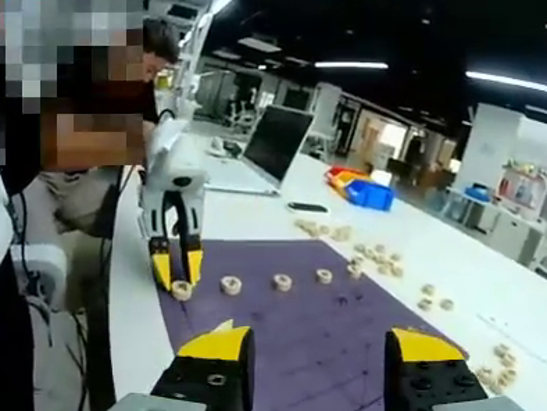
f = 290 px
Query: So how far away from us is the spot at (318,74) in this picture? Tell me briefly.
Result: Estimated at 499.7 cm.
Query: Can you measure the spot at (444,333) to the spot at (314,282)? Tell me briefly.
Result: Around 23.1 cm, point to point.
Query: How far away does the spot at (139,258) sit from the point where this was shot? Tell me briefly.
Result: Its depth is about 39.8 cm.
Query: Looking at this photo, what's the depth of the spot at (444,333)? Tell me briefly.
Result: The camera is 37.0 cm from the spot at (444,333).
